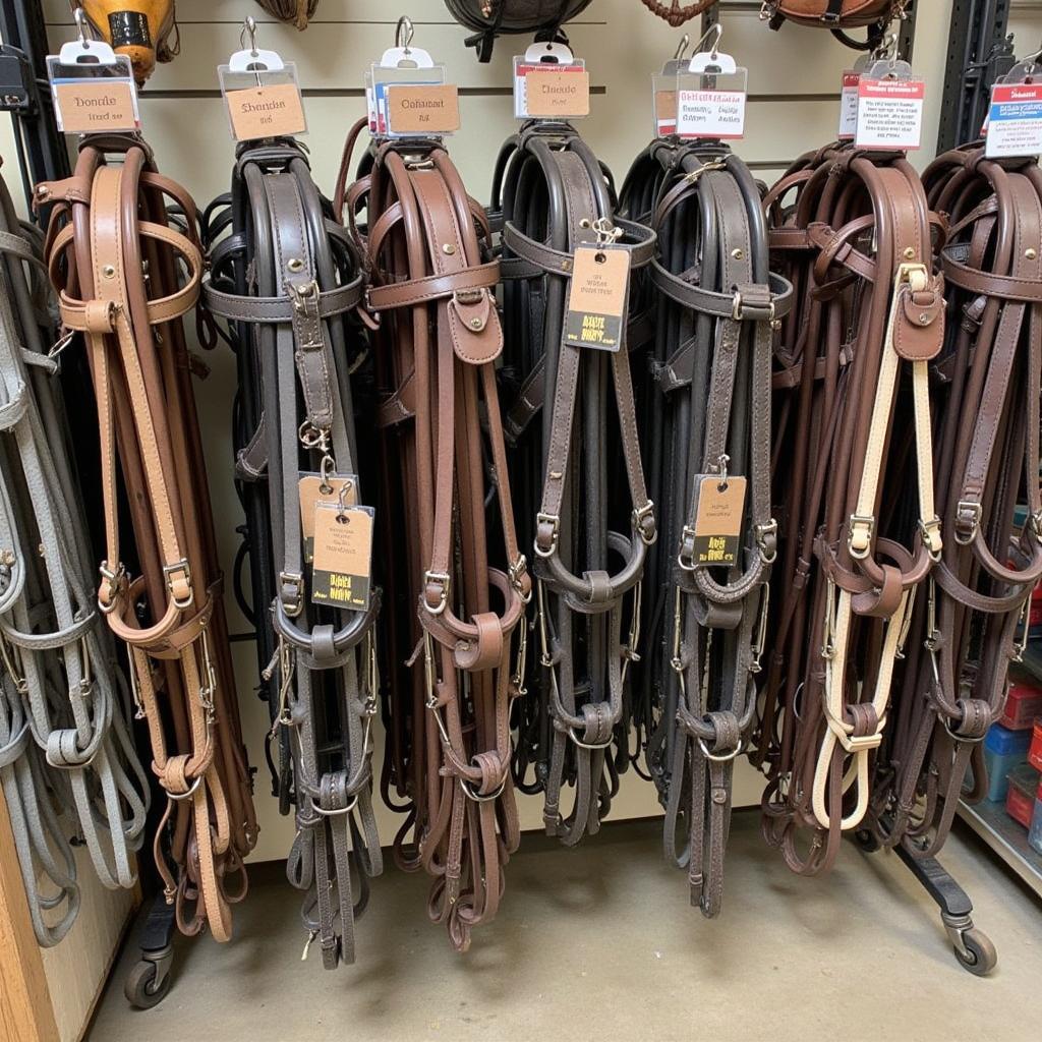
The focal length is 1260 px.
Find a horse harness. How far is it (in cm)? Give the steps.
Pixel: (442, 522)
Endpoints: (417, 140), (467, 941)
Apparent span = sqrt((467 - 417)^2 + (941 - 140)^2) = 803 px
True span: about 99.1 cm
Depth = focal length * true span / apparent span = 1260 * 99.1 / 803 = 155.5 cm
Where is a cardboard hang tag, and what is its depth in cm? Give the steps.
Pixel: (597, 297)
Endpoints: (590, 346), (604, 246)
Apparent span = sqrt((604 - 590)^2 + (346 - 246)^2) = 101 px
True span: about 11.7 cm
Depth = focal length * true span / apparent span = 1260 * 11.7 / 101 = 146.0 cm
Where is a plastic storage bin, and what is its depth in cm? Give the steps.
Pixel: (1003, 757)
Endpoints: (992, 801), (1010, 731)
Apparent span = sqrt((1010 - 992)^2 + (801 - 731)^2) = 72 px
True span: about 12.4 cm
Depth = focal length * true span / apparent span = 1260 * 12.4 / 72 = 217.0 cm
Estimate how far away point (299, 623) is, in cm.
151.8
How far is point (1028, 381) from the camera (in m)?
1.57
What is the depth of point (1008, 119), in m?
1.57
